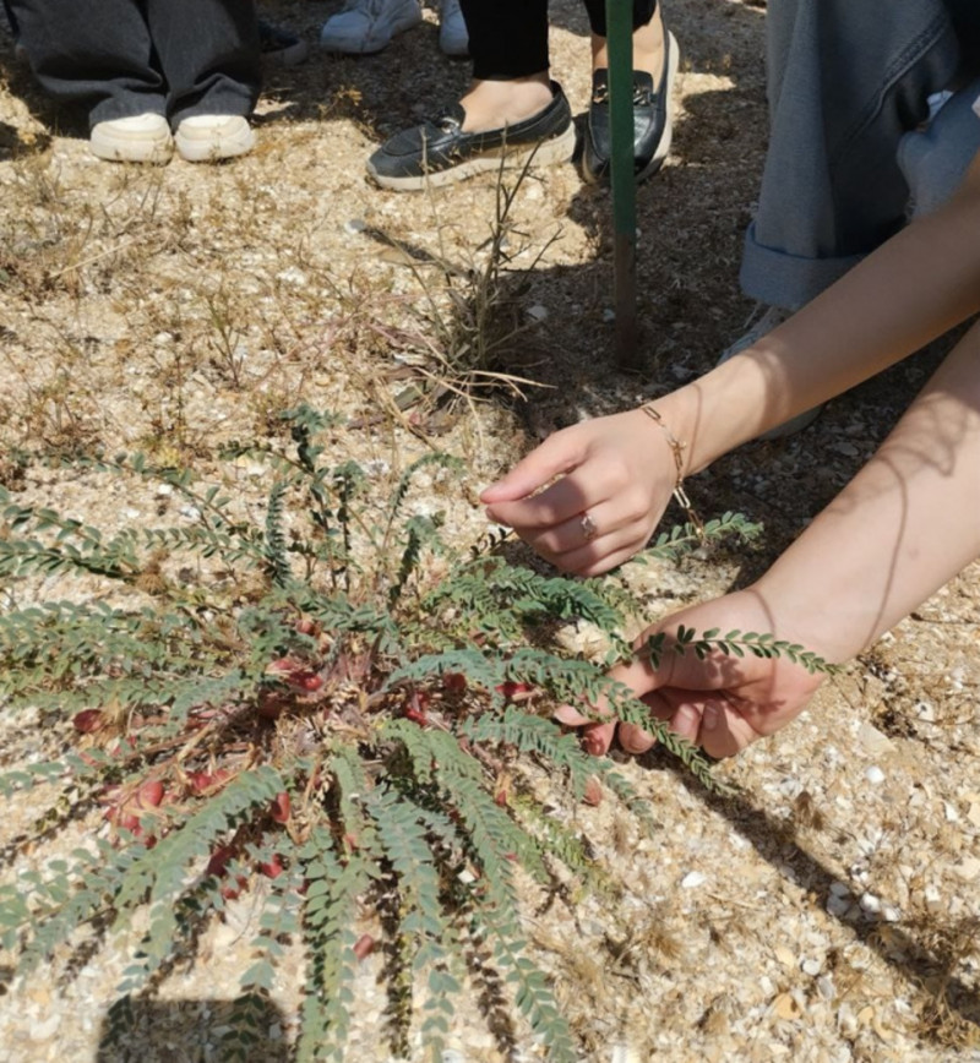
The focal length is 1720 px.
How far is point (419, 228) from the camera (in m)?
1.538
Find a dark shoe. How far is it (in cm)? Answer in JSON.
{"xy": [473, 150], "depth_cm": 158.0}
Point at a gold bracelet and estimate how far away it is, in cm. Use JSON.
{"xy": [679, 469], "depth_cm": 104.2}
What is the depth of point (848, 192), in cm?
121.3
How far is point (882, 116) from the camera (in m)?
1.172
